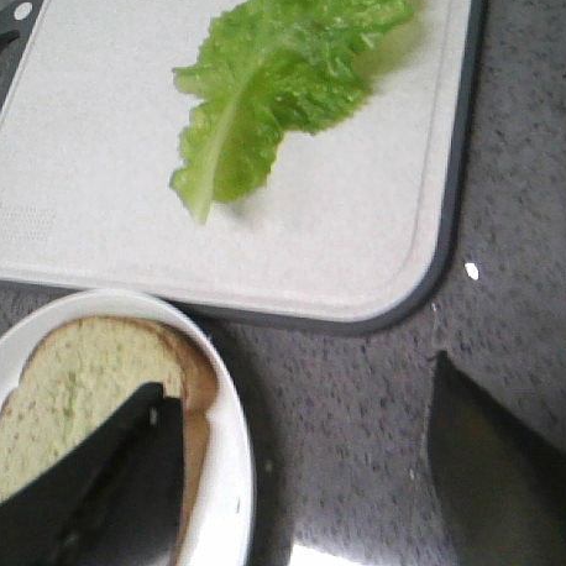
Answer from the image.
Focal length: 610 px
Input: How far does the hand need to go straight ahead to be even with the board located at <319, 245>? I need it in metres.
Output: 0.165 m along the approach axis.
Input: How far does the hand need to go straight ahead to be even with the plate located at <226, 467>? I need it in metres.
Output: 0.111 m along the approach axis.
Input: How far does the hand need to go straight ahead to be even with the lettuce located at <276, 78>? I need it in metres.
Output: 0.222 m along the approach axis.
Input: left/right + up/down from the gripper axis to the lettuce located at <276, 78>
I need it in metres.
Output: Shift 0.012 m to the left and 0.046 m up.
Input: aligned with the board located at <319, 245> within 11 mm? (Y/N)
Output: N
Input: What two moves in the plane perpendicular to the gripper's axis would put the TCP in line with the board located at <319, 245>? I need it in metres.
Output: In the tool frame, pointing the fingers straight at the board located at <319, 245> calls for a shift of 0.009 m to the right and 0.023 m down.
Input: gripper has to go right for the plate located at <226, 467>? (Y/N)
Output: N
